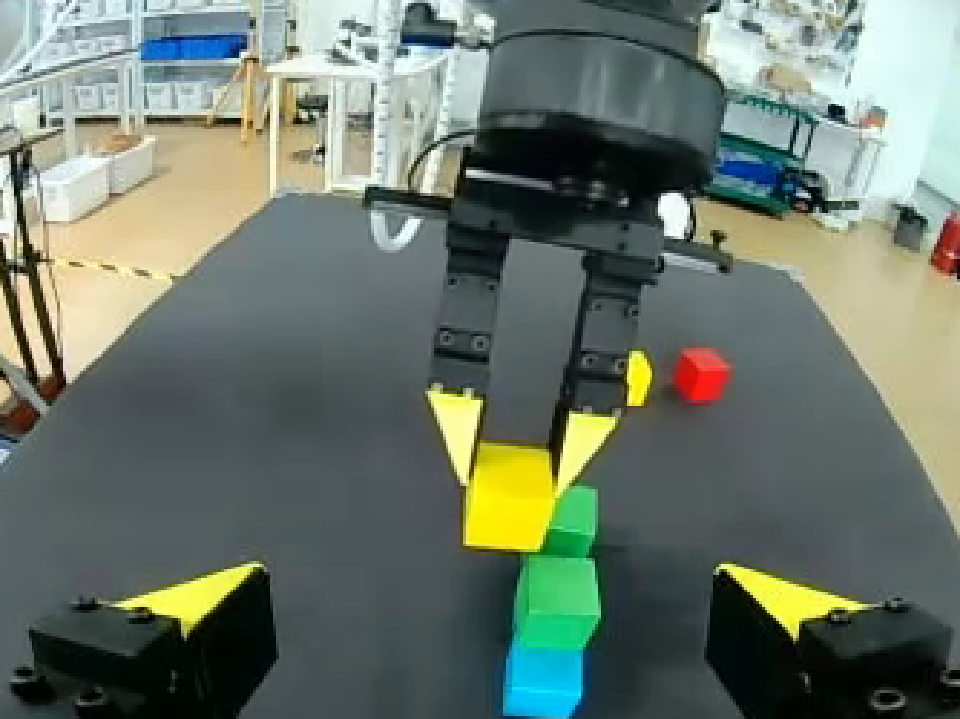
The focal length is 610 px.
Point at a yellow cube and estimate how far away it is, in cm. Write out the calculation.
Pixel: (510, 496)
Opposite edges: (505, 551), (517, 446)
Span in pixels = √((517 - 505)² + (551 - 446)²) = 106 px
Physical span ≈ 4.2 cm
Depth = focal length · physical span / span in pixels = 610 · 4.2 / 106 = 24.2 cm
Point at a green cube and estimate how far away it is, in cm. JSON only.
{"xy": [556, 605], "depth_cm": 22.7}
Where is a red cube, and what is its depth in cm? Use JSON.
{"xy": [702, 375], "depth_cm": 45.5}
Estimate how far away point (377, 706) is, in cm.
23.2
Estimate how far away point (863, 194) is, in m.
4.157
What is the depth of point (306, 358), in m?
0.443
